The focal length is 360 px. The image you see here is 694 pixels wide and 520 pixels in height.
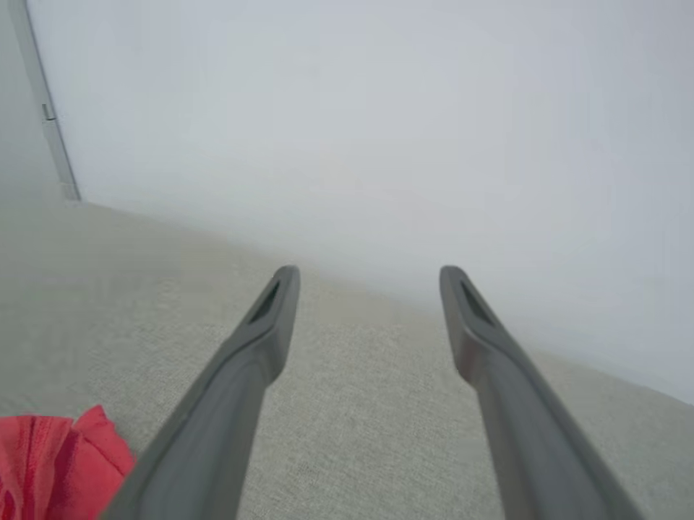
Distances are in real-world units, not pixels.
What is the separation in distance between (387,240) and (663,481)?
1.441ft

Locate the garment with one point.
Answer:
(26, 461)

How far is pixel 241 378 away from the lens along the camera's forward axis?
0.244 ft

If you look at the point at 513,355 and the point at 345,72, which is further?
the point at 345,72

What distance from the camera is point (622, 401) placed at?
0.36 m

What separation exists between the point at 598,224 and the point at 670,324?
18.5 cm

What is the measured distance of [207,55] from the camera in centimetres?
59.7

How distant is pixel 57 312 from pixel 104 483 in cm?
22.6

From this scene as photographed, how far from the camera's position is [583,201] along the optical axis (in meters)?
0.45

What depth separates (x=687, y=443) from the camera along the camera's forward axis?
0.33 meters

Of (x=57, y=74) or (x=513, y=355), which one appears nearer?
(x=513, y=355)

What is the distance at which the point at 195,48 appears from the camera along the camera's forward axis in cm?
60.1

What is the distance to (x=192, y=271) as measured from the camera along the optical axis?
0.47m

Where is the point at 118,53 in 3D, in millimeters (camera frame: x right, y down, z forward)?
(-435, -393, 675)

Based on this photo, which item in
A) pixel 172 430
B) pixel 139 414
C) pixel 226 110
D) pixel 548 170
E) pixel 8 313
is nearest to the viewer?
pixel 172 430

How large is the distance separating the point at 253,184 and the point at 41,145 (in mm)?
567

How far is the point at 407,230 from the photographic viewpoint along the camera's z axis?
0.58 meters

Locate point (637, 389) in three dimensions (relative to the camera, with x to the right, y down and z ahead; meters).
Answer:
(0.338, 0.152, 0.391)
